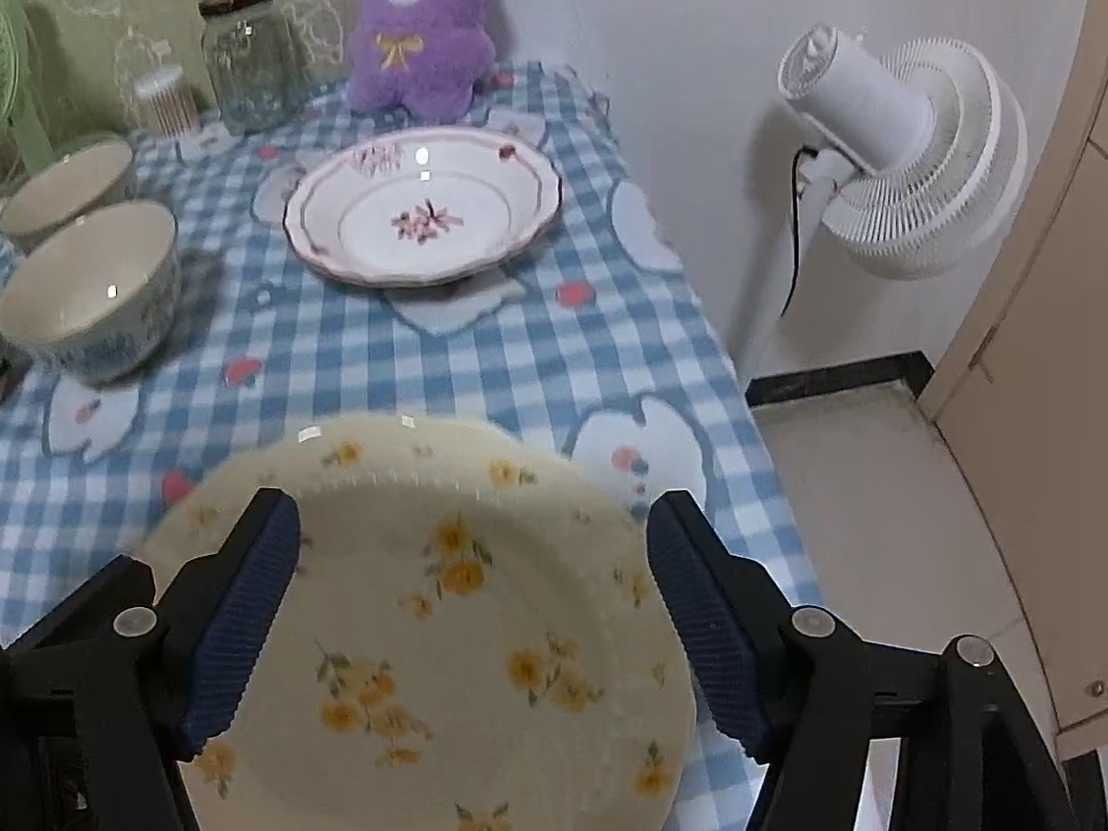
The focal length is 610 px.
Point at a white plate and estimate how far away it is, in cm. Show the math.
Location: (435, 202)
Opposite edges: (285, 213), (560, 199)
Size in pixels = √((560 − 285)² + (213 − 199)²) = 275 px
True size ≈ 17.5 cm
Distance from the camera = focal length × true size ÷ size in pixels = 610 × 17.5 ÷ 275 = 38.8 cm
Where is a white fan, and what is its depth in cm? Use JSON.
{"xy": [915, 176], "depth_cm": 46.5}
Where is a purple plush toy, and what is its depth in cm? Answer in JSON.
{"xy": [418, 43], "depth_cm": 47.1}
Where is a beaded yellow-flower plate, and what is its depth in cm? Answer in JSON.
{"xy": [452, 752], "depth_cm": 17.3}
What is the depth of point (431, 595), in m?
0.215
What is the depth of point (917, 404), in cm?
109.1
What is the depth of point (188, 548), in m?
0.205
